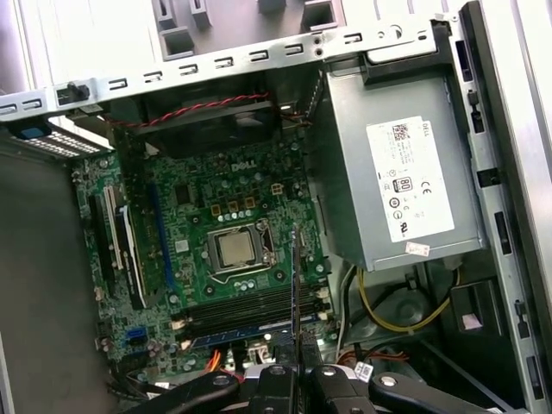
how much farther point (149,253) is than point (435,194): 3 inches
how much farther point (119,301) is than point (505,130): 6 inches
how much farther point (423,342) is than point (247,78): 5 inches
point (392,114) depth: 9 inches
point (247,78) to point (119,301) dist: 11 inches
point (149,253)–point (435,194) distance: 9 inches
